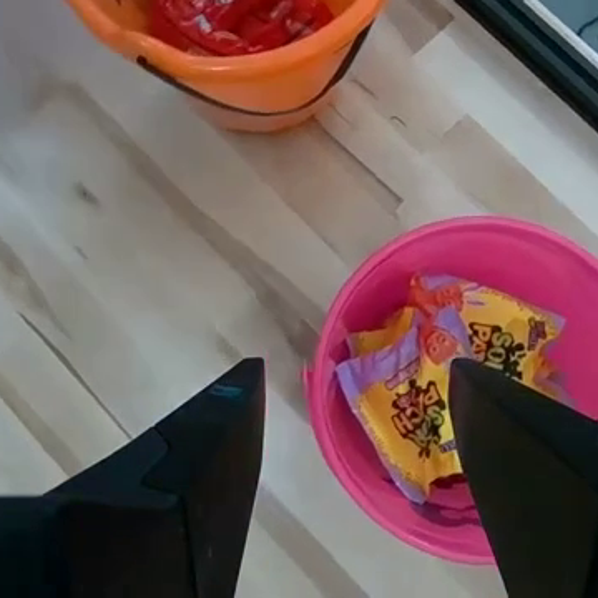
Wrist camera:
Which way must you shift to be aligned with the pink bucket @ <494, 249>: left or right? Right, no doubt.
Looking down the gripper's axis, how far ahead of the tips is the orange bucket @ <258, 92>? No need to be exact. Approximately 16 centimeters.
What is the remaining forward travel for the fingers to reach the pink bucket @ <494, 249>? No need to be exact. 15 centimeters from the fingertips.
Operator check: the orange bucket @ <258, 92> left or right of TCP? Should be left.
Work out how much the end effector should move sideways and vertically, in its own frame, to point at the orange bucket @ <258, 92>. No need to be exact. You'd move 4 centimeters to the left and 6 centimeters up.
